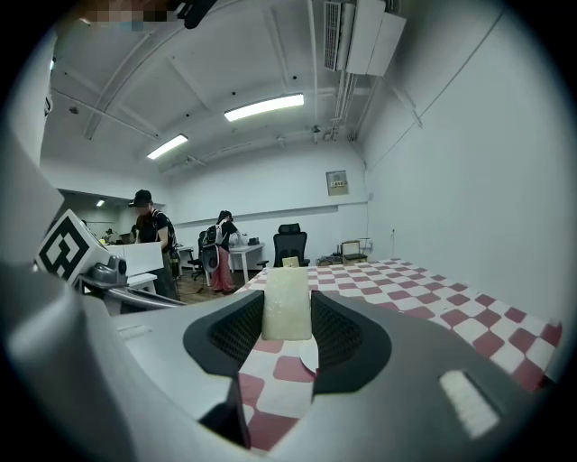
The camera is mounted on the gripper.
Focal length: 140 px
How much distance separates the camera from the food near (286, 302)? [feet] 0.3 ft
Which is closest to the camera between the spot at (352, 129) and the spot at (414, 217)? the spot at (414, 217)
Guess how far the spot at (258, 162) is from the lens. [feet] 8.1 ft
In terms of distance from the camera, does the spot at (325, 264) exceed the spot at (242, 217)? nope
If I drew a straight line from the spot at (242, 217) to the food near (286, 302), how long would it be? [feet] 9.1 ft
What is the depth value of the spot at (284, 168)? [feet] 7.9 ft
Report the point-to-point distance between the spot at (284, 168) and the spot at (325, 264). [feet] 6.1 ft
Work out how far the spot at (370, 244) is from the camera's viewpoint. [feet] 7.1 ft
